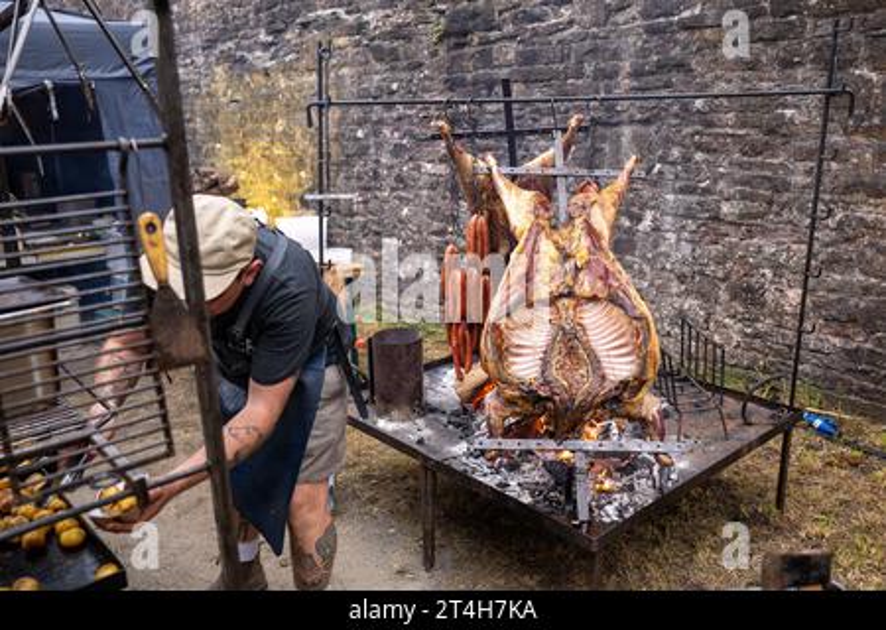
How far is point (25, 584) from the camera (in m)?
2.203
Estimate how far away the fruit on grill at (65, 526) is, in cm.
254.2
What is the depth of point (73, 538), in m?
2.449
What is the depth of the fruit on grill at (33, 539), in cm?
243.2
